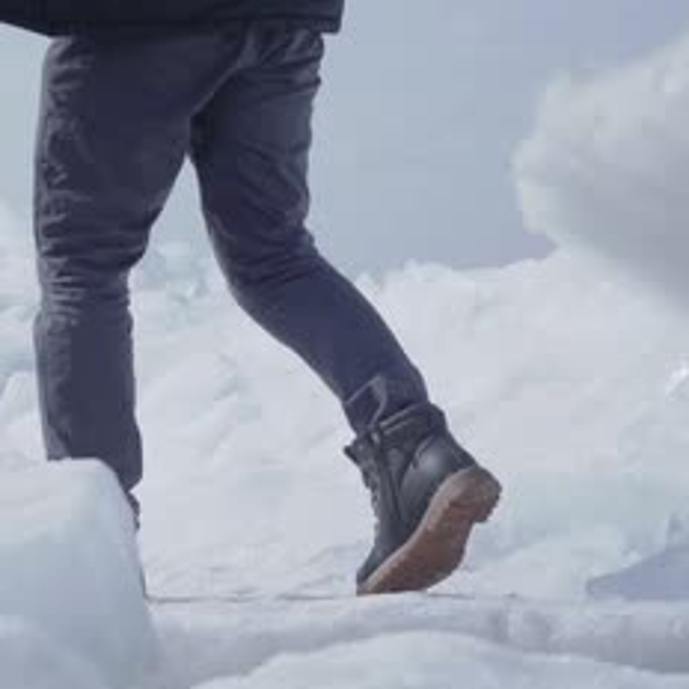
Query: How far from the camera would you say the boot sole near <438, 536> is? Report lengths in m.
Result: 3.527m
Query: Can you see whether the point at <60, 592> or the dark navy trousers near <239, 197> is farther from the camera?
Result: The dark navy trousers near <239, 197>
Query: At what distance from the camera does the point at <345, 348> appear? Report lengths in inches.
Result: 147.0in
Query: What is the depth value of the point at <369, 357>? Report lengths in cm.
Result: 371.6cm
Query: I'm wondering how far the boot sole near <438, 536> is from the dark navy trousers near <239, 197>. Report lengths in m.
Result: 0.692m
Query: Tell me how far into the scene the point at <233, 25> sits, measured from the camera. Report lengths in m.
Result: 3.723m
